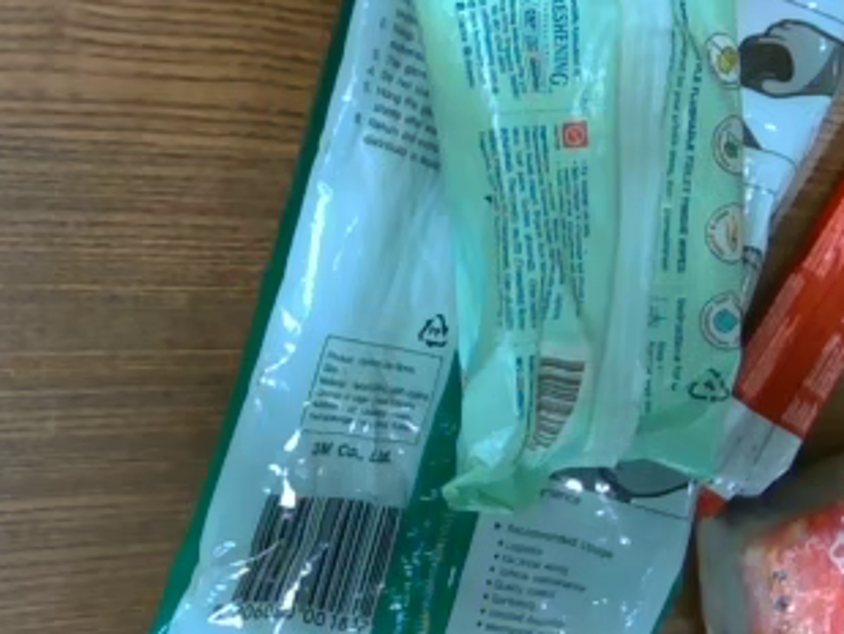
Prompt: Starting a slow downward pan at the top of the picture, which would a viewer see before the other: the pale green wipes packet at (577, 42) or the black striped barcode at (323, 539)?
Response: The pale green wipes packet.

Prompt: Approaching the black striped barcode to sweep it over to the pale green wipes packet at (577, 42): come at it from the left or right, in camera terms?
Response: Left.

Prompt: In the camera view, does sliding the black striped barcode toward the pale green wipes packet at (577, 42) mean moving it left or right?
Response: Right.

